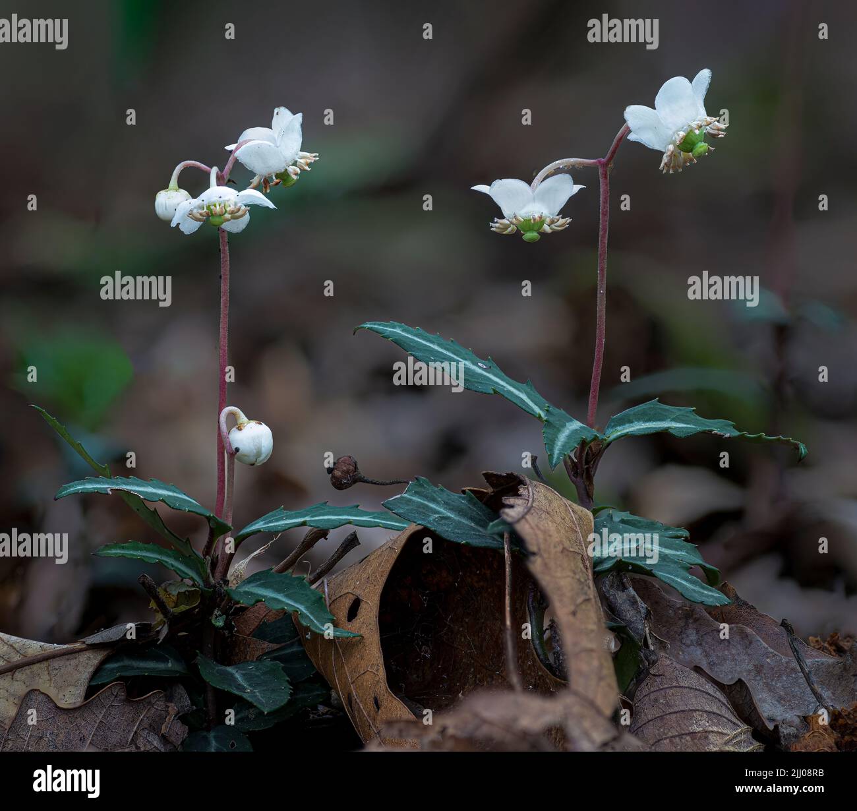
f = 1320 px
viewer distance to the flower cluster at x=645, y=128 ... 22 cm
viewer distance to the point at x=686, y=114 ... 22 cm
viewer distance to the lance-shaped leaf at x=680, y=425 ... 23 cm
